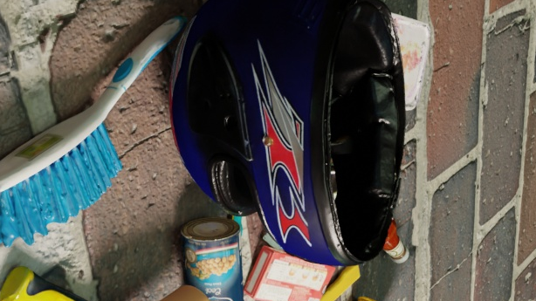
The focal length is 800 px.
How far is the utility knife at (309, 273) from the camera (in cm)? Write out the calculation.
Opposite edges: (263, 236), (326, 275)
Actual size parallel to the image plane ≈ 11.2 cm
Size in the image = √((326 - 263)² + (275 - 236)²) = 74 px
Distance from the camera = focal length · actual size / size in the image = 800 · 11.2 / 74 = 121.1 cm
